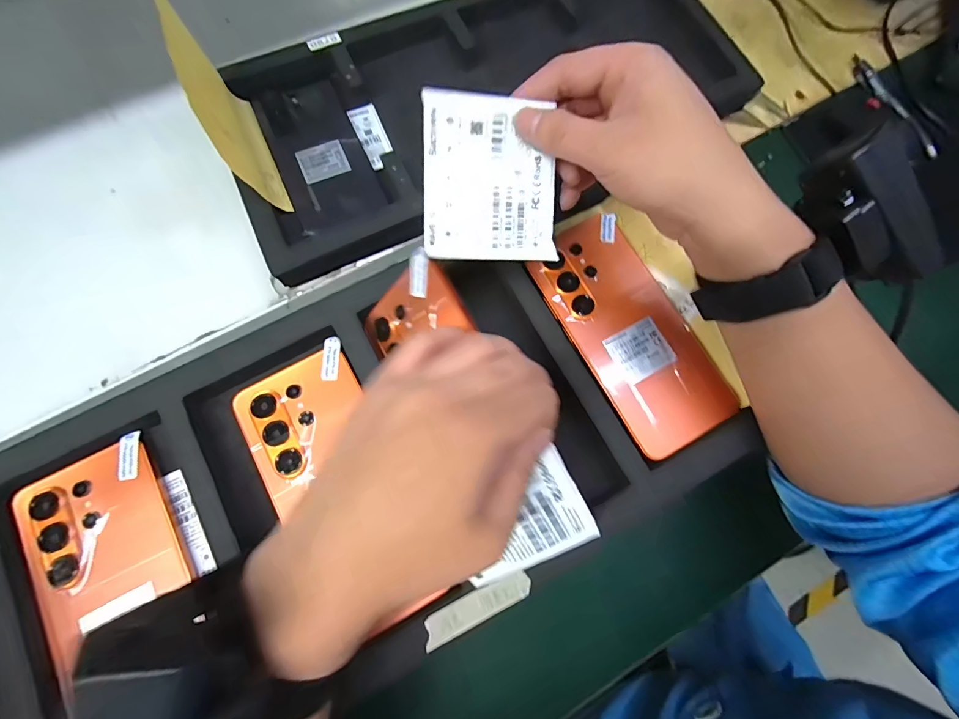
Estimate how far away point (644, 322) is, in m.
0.279
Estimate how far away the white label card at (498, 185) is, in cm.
22.4
